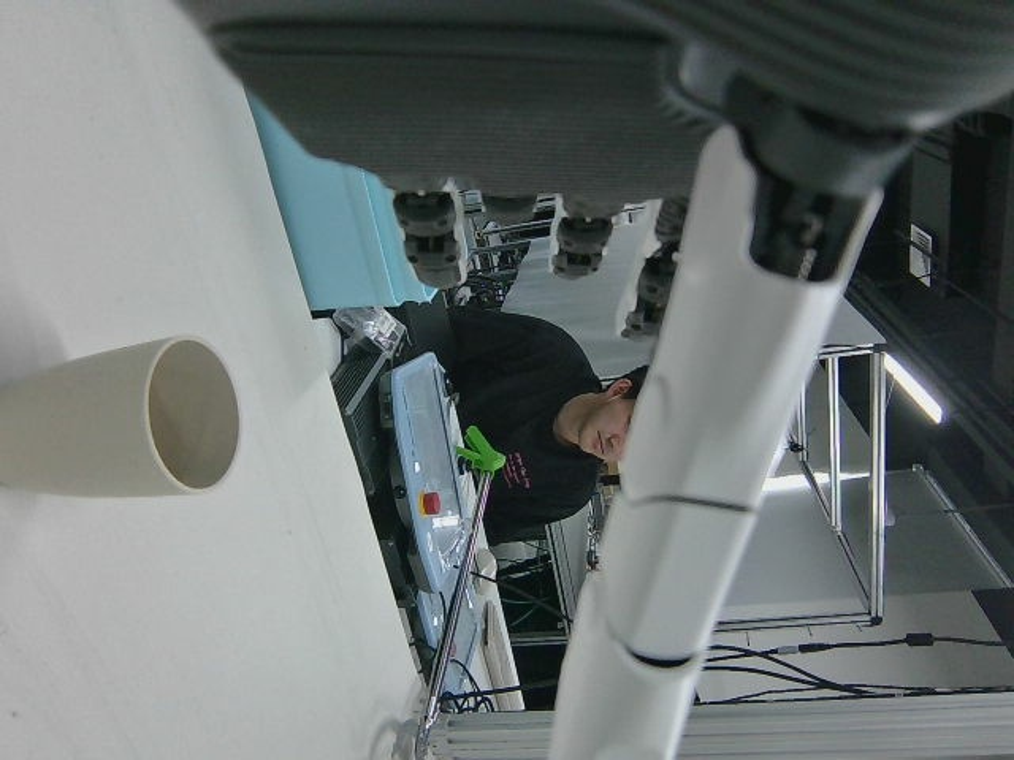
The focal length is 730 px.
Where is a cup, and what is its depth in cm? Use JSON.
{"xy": [135, 420], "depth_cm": 32.2}
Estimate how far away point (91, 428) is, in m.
0.329
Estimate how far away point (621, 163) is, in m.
0.087
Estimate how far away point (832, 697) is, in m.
0.835
